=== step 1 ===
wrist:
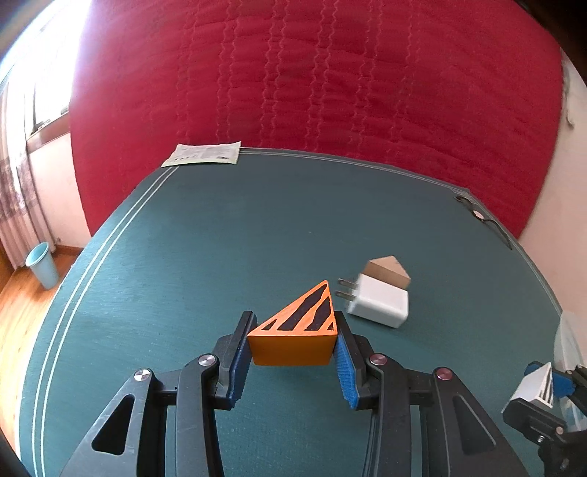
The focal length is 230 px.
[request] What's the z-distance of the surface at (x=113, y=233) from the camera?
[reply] Approximately 20 cm.
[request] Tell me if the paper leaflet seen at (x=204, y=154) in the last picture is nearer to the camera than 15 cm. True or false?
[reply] False.
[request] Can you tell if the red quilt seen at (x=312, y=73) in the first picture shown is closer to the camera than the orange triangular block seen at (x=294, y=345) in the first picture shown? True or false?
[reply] False.
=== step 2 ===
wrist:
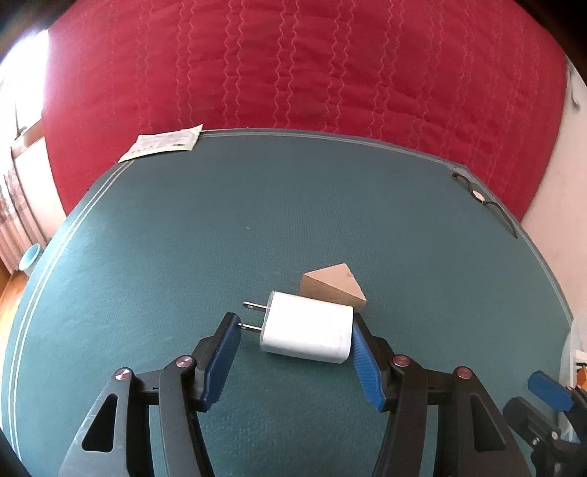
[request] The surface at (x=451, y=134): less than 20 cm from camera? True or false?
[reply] False.
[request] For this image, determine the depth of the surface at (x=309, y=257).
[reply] Approximately 17 cm.
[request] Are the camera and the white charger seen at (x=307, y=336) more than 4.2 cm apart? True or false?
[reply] True.
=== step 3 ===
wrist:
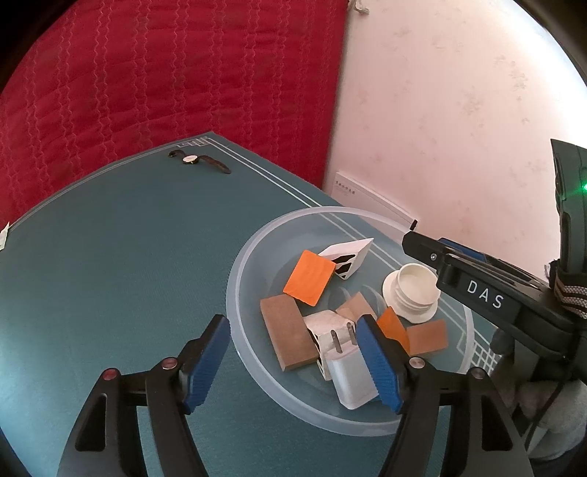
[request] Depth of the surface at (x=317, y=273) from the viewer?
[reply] Approximately 19 cm.
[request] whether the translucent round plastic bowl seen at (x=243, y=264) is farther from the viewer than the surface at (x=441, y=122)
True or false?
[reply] False.
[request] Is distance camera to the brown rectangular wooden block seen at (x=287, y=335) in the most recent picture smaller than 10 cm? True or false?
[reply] False.
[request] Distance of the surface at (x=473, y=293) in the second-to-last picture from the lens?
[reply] Approximately 16 cm.
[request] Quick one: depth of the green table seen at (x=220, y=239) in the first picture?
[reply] Approximately 22 cm.
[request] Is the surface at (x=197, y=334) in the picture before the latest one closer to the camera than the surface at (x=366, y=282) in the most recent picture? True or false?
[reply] True.
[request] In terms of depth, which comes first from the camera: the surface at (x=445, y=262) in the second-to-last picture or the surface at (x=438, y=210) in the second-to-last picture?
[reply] The surface at (x=445, y=262) in the second-to-last picture.
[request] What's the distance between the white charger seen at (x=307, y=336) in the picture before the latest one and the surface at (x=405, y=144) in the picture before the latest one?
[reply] Approximately 50 cm.
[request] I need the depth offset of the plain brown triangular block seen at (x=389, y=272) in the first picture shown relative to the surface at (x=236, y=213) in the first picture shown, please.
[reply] Approximately -8 cm.
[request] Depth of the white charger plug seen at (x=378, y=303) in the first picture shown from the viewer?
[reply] Approximately 15 cm.
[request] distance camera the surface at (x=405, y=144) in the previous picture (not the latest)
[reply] Approximately 42 cm.
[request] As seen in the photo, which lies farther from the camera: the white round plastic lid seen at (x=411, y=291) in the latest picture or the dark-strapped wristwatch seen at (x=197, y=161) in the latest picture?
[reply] The dark-strapped wristwatch.
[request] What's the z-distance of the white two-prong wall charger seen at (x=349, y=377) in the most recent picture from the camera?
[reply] Approximately 12 cm.
